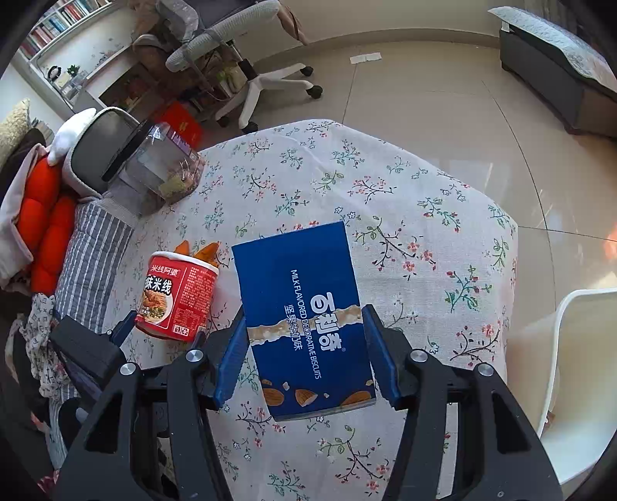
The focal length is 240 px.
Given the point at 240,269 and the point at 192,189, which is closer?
the point at 240,269

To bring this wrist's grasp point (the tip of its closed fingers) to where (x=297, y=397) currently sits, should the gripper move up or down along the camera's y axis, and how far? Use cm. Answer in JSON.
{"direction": "down", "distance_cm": 3.3}

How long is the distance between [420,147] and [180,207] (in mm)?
616

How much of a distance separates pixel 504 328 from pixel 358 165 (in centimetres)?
25.4

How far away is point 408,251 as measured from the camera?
200mm

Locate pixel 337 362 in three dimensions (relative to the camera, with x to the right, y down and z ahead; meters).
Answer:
(0.013, 0.050, 0.099)

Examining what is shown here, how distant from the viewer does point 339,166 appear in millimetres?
297

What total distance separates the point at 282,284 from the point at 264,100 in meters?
1.230

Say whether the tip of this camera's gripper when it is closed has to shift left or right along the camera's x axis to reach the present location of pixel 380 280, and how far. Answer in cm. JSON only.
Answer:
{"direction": "right", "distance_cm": 6.1}

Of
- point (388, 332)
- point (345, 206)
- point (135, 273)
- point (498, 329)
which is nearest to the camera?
point (388, 332)

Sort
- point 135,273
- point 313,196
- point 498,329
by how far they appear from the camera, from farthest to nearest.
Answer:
point 135,273 > point 313,196 > point 498,329

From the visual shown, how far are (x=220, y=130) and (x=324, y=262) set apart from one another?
48.73 inches

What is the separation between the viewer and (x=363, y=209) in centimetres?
24.3

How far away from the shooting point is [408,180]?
25.1 cm

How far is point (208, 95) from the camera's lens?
125.8 centimetres

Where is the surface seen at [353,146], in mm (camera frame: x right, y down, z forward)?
(62, -149, 308)

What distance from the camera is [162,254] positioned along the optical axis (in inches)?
8.87

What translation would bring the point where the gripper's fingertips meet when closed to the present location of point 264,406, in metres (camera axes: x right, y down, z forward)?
(-0.043, 0.110, 0.059)

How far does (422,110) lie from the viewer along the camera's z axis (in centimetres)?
62.2

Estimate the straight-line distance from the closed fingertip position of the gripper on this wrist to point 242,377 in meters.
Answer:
0.142

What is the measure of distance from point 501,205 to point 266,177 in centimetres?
52.1

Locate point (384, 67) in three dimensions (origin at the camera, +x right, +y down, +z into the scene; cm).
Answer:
(35.2, -86.3, 82.0)

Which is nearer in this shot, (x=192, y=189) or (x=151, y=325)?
(x=151, y=325)

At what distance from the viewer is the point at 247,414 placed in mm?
193

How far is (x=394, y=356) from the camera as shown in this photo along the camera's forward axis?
7.6cm

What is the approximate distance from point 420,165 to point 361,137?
10.0 cm

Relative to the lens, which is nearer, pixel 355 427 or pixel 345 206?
pixel 355 427
